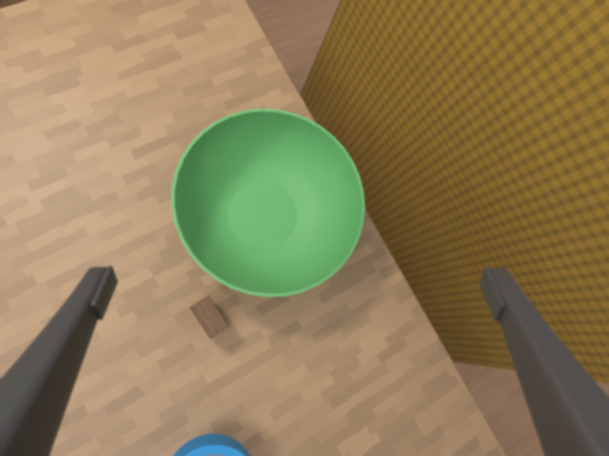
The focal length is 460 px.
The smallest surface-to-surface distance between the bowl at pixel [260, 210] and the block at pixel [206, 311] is 22 millimetres.
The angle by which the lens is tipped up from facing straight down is 17 degrees.
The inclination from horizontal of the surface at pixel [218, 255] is 45 degrees.
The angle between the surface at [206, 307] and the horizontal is 0 degrees.
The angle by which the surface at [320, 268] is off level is 64 degrees.
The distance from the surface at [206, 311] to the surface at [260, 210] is 130 millimetres.
